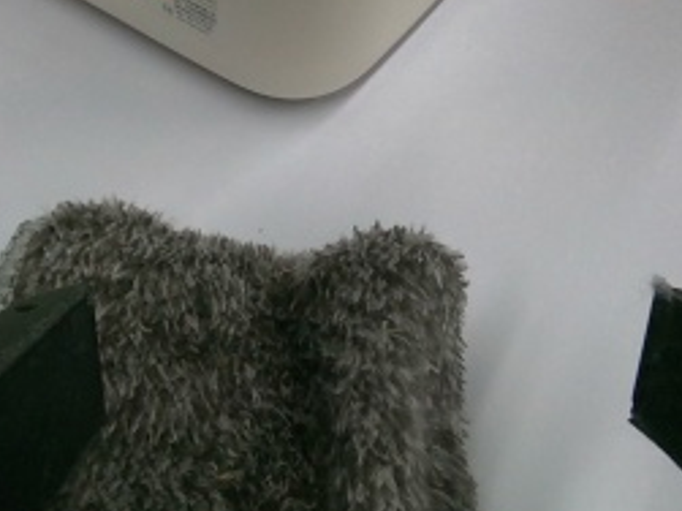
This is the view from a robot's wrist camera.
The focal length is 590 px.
(1) Has the spot at pixel 131,178 got more than 10 inches of space between it and the camera?
Solution: No
(2) Distance of the spot at pixel 542,159 from the lens? I need it in inches.
Solution: 7.8 inches
(3) Not the pixel distance, the real one: how far is the spot at pixel 542,159 from the spot at pixel 626,153? I need it in inches.
Solution: 1.2 inches
